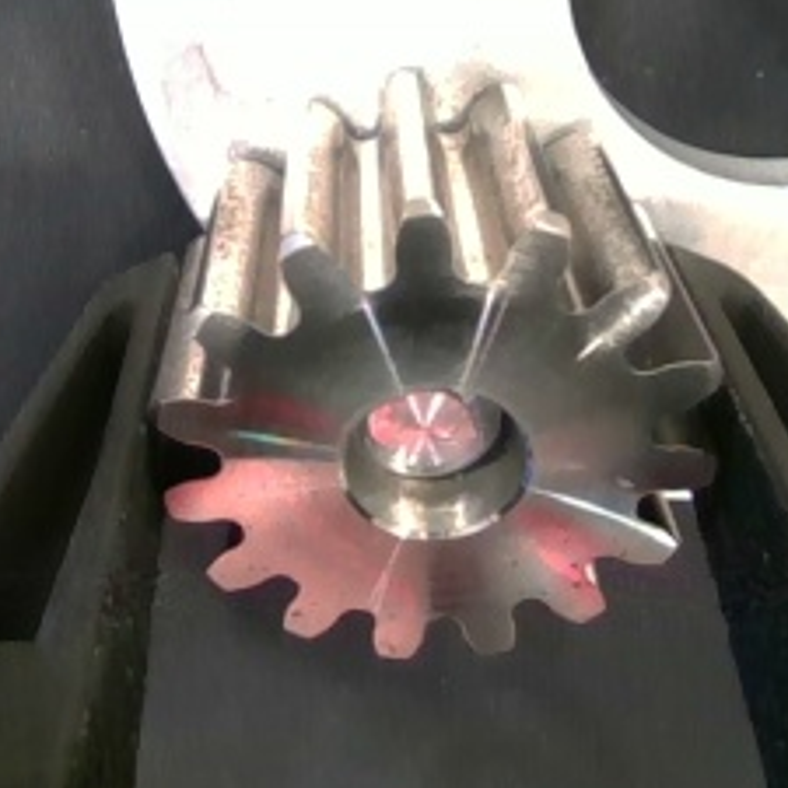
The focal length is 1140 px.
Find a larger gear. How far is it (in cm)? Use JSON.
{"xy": [439, 362], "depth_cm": 9.3}
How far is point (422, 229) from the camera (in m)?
0.09
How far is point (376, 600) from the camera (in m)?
0.11
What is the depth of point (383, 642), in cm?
11.2
